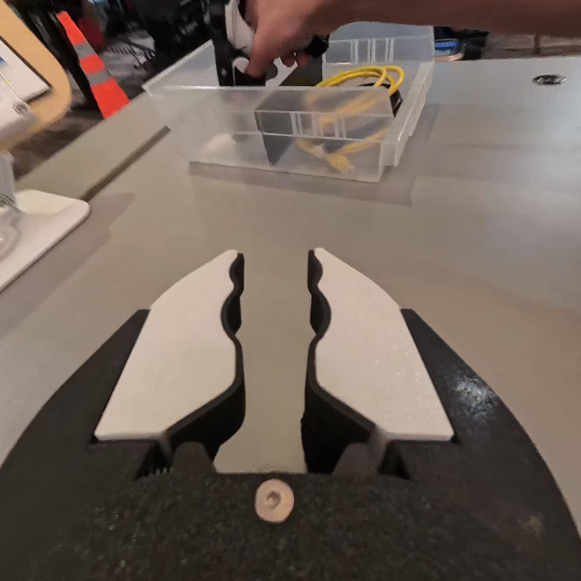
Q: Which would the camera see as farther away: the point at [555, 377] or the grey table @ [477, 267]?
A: The grey table @ [477, 267]
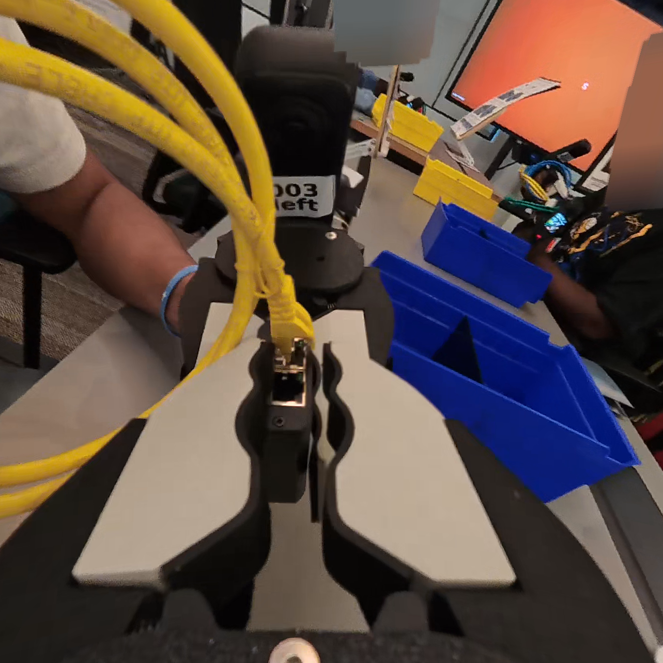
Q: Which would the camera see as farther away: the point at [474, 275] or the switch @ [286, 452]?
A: The point at [474, 275]
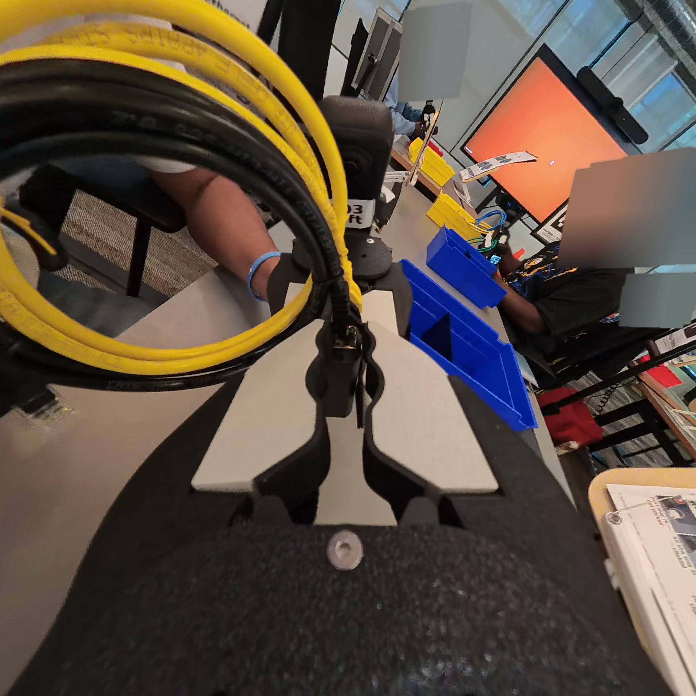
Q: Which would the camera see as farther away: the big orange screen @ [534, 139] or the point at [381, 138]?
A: The big orange screen @ [534, 139]
